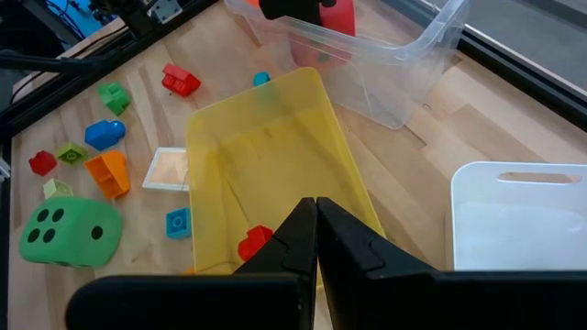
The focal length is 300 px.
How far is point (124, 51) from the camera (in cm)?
62.1
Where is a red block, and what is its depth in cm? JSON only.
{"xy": [180, 82], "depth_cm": 50.8}
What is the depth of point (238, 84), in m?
0.50
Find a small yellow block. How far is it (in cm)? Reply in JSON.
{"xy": [56, 188], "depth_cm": 47.3}
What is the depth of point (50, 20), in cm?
137.0
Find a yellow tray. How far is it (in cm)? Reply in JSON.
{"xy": [270, 159], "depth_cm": 41.7}
